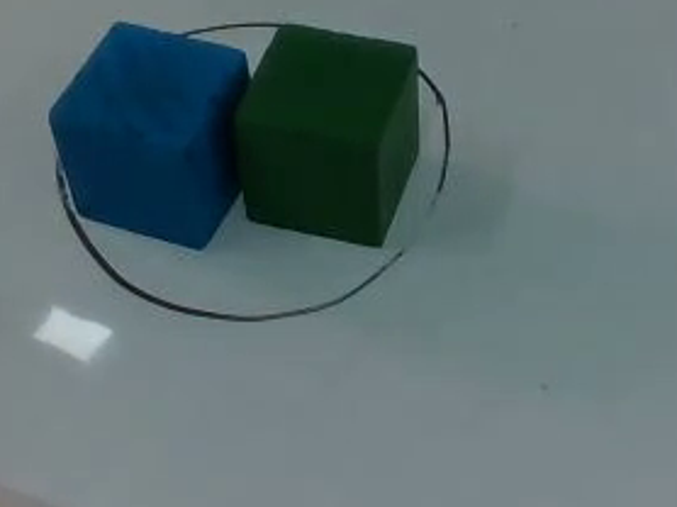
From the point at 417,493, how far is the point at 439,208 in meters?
0.116

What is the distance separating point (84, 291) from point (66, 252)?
20mm

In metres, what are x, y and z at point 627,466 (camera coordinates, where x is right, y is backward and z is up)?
(0.086, -0.438, -0.063)

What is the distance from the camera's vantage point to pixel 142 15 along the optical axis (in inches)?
23.25

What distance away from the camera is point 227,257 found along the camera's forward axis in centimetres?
50.1

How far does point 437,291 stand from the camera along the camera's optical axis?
0.487 metres

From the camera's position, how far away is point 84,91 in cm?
48.4

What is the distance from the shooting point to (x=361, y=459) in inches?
17.51

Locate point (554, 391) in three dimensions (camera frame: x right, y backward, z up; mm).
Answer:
(67, -458, -43)

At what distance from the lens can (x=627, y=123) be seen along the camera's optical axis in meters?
0.534

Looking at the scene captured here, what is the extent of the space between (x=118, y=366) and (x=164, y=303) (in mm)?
28

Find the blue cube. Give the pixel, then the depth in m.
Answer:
[147, 130], 0.470 m

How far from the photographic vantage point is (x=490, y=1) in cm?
58.5

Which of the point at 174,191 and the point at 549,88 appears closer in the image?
the point at 174,191

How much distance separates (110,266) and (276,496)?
10.8 centimetres

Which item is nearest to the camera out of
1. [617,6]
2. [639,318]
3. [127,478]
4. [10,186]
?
[127,478]

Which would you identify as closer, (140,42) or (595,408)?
(595,408)

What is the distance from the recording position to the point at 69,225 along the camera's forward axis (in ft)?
1.693
